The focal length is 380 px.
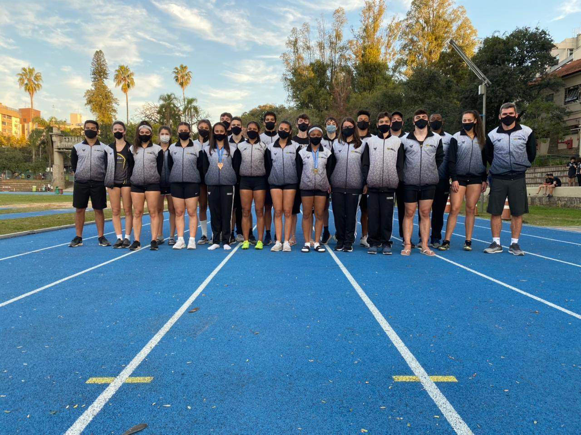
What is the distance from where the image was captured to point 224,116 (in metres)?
7.84

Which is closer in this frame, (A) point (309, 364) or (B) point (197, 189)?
(A) point (309, 364)

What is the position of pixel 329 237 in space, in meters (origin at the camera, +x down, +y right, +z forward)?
(0.44, 0.85, 8.36)

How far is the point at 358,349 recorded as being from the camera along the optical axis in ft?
9.95

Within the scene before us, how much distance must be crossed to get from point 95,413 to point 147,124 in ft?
20.2

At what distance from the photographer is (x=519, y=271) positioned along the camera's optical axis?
556 cm

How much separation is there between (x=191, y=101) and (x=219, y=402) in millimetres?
46018

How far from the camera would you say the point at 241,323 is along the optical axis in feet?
11.7

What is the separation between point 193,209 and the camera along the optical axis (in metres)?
7.21

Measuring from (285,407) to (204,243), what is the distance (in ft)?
20.1

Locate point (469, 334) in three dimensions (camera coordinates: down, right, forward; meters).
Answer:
(1.02, 1.55, 3.32)

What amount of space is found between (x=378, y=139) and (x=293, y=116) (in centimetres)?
3106

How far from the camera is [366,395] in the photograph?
2.41 metres

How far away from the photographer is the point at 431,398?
7.76ft

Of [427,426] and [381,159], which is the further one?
[381,159]

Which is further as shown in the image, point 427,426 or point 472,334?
point 472,334

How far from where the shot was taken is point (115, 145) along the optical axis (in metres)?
7.28

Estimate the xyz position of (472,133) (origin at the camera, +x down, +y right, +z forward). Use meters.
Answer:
(-1.54, 3.36, 7.05)

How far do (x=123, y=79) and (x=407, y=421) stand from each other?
212 ft

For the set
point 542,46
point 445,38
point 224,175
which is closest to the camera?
point 224,175

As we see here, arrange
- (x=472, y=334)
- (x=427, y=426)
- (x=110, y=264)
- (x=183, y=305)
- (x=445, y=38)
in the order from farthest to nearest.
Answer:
(x=445, y=38) > (x=110, y=264) > (x=183, y=305) > (x=472, y=334) > (x=427, y=426)

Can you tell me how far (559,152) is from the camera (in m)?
31.4

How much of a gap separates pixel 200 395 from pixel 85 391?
75 centimetres
